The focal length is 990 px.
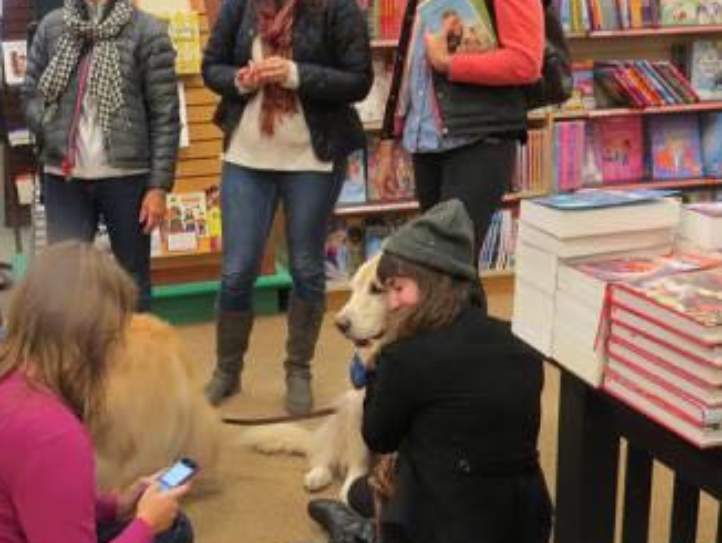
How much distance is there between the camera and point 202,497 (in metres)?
3.04

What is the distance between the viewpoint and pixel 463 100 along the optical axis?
10.2ft

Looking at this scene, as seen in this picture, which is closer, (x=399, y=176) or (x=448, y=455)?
(x=448, y=455)

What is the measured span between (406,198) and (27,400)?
3.61 metres

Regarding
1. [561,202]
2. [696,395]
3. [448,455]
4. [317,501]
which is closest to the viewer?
[696,395]

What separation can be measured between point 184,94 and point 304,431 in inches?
82.5

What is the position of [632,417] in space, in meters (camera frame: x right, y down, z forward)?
(0.47, 0.26, 1.79)

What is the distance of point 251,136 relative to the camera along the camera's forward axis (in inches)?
136

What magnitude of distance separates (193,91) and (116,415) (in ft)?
7.97

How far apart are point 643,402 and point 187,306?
11.4ft

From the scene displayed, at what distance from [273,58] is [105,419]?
1371 millimetres

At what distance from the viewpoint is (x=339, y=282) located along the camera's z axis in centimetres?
504

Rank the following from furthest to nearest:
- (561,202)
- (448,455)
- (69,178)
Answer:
(69,178), (448,455), (561,202)

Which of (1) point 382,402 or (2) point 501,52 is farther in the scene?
(2) point 501,52

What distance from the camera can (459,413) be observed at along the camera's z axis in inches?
85.4

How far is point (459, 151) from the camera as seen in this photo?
3205 mm

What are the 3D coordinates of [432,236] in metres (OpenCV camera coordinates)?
(0.16, -0.08, 2.26)

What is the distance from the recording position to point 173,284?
4885mm

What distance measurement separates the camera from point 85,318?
1.74 m

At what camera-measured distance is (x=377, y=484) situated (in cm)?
252

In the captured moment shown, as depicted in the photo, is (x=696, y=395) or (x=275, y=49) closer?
(x=696, y=395)

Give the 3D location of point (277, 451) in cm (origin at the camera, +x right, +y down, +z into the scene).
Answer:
(-28, 61, 334)

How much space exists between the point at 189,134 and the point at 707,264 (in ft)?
11.3
